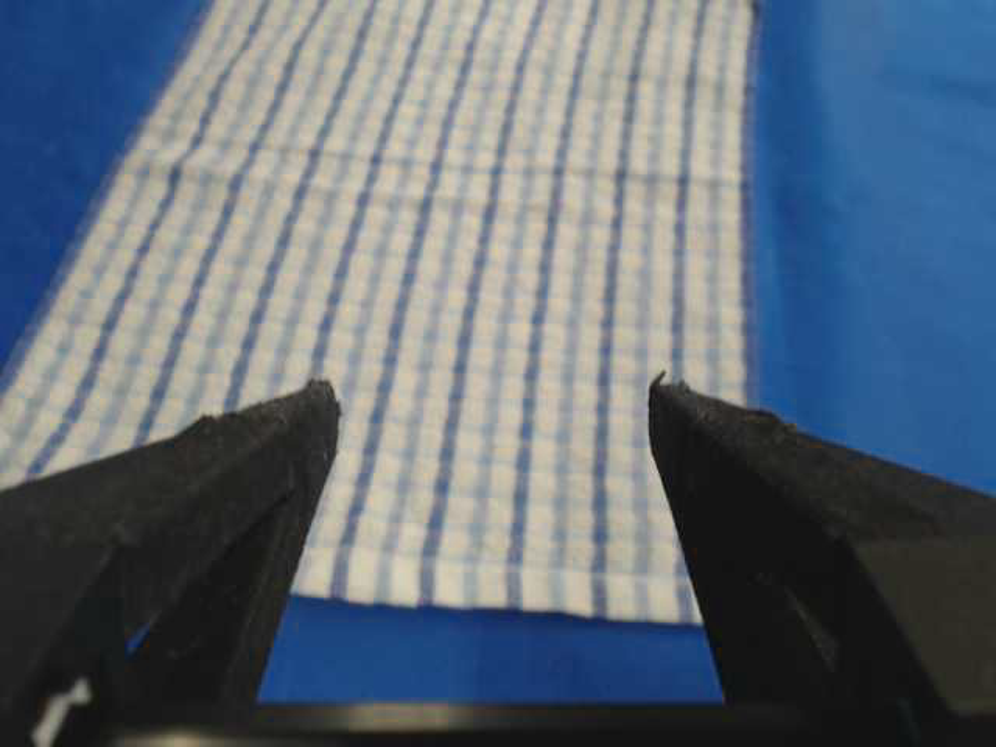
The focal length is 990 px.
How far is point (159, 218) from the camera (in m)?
0.402
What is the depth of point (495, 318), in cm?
37.5
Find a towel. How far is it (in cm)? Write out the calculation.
Pixel: (466, 232)
Opposite edges: (53, 297), (744, 312)
Span in the image = sqrt((744 - 53)**2 + (312 - 297)**2) = 691 px
Real span ~ 26.3 cm
Depth = focal length * real span / span in the image = 990 * 26.3 / 691 = 37.7 cm
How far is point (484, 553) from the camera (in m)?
0.315
